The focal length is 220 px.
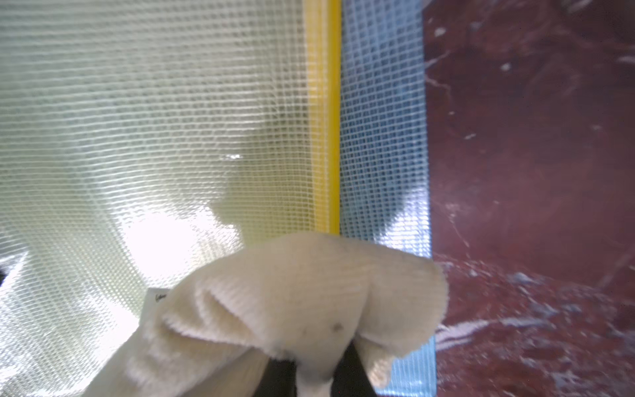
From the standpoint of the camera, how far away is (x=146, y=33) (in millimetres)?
95

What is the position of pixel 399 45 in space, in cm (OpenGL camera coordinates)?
(3.5, 5.7, -8.9)

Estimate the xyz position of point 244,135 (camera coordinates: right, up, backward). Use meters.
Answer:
(-0.033, 0.027, -0.107)

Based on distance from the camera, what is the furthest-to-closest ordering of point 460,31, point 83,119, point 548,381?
point 548,381 → point 83,119 → point 460,31

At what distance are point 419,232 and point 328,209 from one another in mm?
51

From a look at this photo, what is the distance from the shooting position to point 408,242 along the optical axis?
0.414ft

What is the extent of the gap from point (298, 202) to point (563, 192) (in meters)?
0.123

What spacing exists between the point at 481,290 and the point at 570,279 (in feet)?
0.133

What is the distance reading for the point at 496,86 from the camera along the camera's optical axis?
8.9cm

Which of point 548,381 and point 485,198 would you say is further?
point 548,381

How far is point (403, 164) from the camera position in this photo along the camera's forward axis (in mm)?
109

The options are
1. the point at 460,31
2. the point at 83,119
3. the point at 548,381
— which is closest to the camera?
the point at 460,31

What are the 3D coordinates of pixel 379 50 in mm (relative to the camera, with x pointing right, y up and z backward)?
(27, 56, -91)

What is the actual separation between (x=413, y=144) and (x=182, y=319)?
4.62 inches

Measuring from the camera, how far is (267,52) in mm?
93

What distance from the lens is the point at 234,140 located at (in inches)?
4.26

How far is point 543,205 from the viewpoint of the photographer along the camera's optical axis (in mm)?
104

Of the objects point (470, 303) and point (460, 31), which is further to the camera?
point (470, 303)

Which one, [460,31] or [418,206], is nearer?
[460,31]

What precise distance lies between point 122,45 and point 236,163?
0.066 metres

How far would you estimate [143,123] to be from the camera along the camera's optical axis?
0.351 ft

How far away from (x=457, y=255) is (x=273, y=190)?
0.107m

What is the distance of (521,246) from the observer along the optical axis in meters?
0.114
